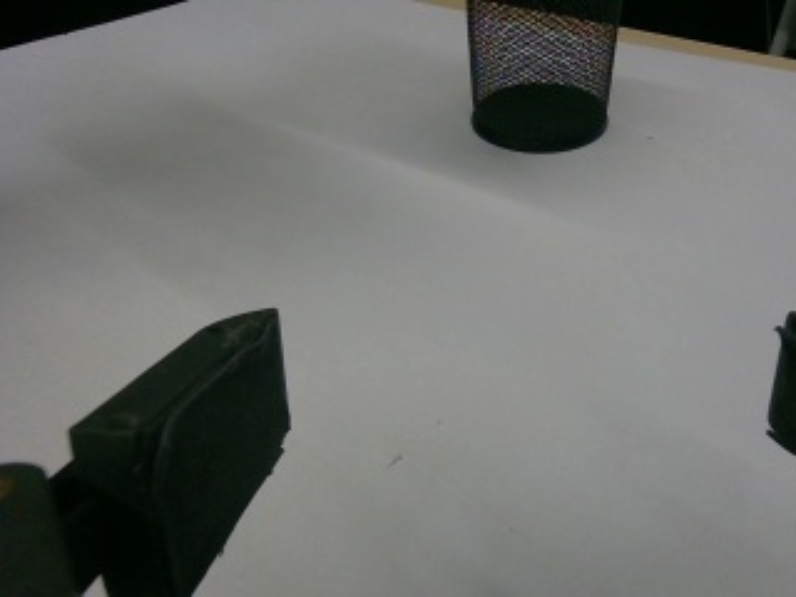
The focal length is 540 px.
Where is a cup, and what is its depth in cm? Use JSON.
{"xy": [541, 68], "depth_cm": 27.3}
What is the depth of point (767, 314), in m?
0.21
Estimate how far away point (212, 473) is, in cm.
6.8
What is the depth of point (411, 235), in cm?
25.2
